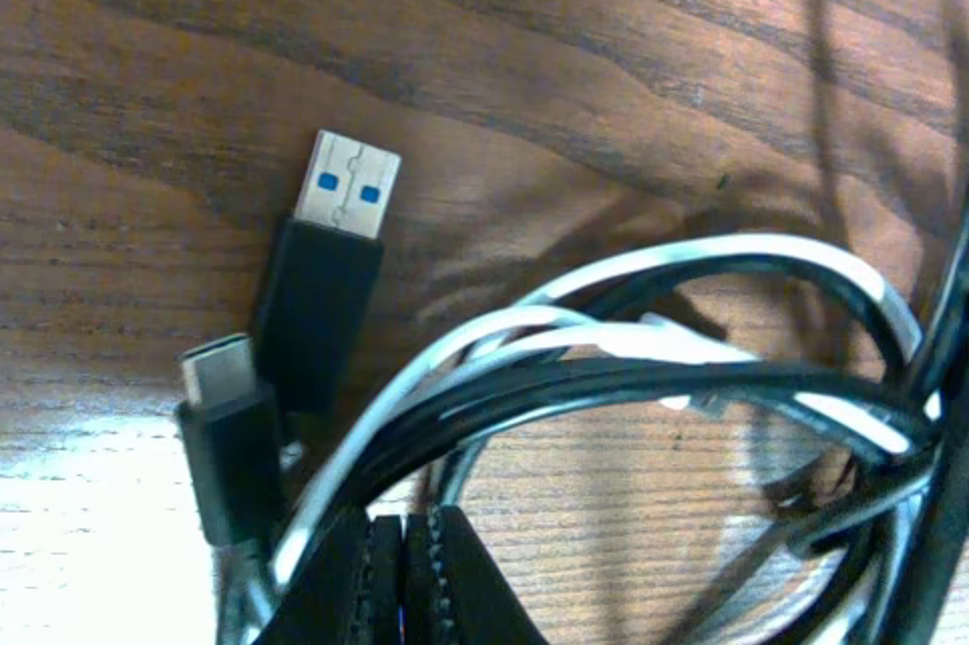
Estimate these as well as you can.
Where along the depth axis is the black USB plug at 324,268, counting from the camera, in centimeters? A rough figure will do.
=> 9 cm.
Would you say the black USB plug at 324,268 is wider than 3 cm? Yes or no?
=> No.
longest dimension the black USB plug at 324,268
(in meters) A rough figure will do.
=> 0.04 m.
